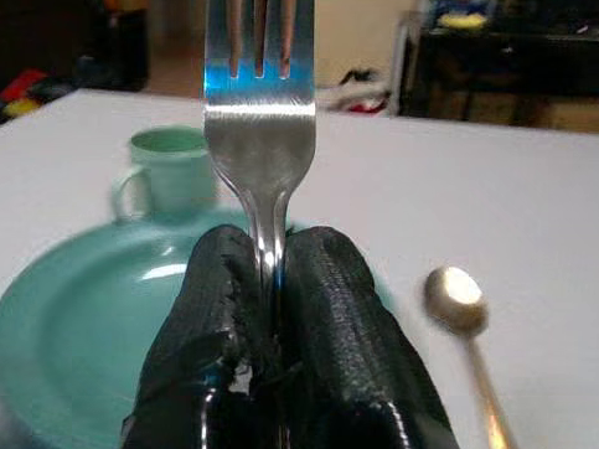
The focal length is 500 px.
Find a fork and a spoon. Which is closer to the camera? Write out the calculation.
Fork: pixel (259, 114), depth ≈ 11.4 cm
Spoon: pixel (455, 303), depth ≈ 29.8 cm
Comparison: 11.4 < 29.8
Answer: fork
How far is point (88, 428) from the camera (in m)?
0.23
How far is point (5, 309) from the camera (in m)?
0.28
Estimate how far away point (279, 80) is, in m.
0.11
